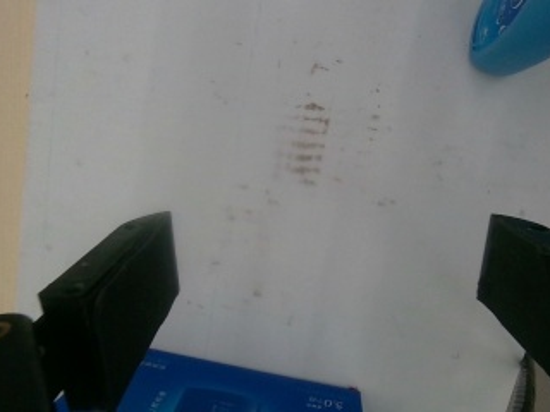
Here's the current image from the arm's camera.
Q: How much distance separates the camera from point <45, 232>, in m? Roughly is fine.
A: It's 0.38 m away.
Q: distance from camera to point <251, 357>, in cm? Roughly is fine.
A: It's about 37 cm away.
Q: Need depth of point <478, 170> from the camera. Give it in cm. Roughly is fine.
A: 32 cm or so.
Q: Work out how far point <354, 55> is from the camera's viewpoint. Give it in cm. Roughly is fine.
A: Close to 32 cm.
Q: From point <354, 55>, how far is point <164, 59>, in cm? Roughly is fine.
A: approx 17 cm
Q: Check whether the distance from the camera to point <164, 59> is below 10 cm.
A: no
